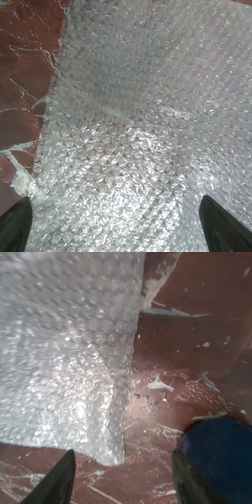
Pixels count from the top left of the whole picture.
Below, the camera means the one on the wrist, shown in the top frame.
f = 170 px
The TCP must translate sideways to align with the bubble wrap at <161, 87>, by 5.1 centimeters to the right.
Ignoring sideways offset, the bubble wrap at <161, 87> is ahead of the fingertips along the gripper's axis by 11.1 centimeters.
